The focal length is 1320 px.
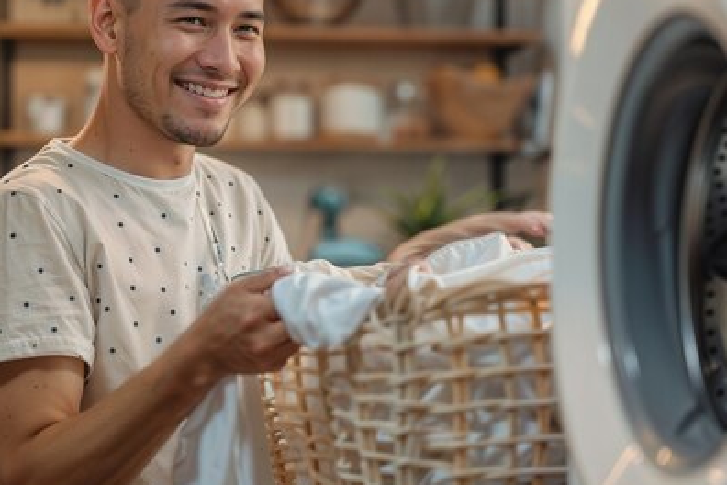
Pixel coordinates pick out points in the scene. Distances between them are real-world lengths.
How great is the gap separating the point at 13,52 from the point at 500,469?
2717 millimetres

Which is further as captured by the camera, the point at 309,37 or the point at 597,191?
the point at 309,37

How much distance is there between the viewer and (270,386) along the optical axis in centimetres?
121

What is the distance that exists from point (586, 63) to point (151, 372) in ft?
1.53

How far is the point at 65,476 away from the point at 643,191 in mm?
603

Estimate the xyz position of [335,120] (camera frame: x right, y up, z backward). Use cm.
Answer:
(-7, 30, -328)

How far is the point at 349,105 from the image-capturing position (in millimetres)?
3280

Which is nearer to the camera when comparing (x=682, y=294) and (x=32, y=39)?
(x=682, y=294)

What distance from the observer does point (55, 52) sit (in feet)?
11.3

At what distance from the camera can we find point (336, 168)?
3540 millimetres

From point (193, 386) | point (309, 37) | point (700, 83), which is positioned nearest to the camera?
point (700, 83)

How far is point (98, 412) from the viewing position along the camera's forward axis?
1.19 m

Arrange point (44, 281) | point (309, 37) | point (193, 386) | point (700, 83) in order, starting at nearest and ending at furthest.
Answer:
1. point (700, 83)
2. point (193, 386)
3. point (44, 281)
4. point (309, 37)

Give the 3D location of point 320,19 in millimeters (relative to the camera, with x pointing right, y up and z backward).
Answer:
(-107, 550, -3267)

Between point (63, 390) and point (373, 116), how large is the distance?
2.10 metres

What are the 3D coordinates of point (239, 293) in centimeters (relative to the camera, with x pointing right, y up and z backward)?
(-10, -4, -107)

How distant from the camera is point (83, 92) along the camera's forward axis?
3.36 metres

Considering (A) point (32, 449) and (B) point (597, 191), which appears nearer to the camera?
(B) point (597, 191)

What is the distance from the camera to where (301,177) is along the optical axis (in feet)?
11.6

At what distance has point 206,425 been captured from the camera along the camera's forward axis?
1.12 metres

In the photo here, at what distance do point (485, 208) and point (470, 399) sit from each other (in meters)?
2.57

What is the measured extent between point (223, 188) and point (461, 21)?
1.96 meters

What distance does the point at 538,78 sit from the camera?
338 centimetres
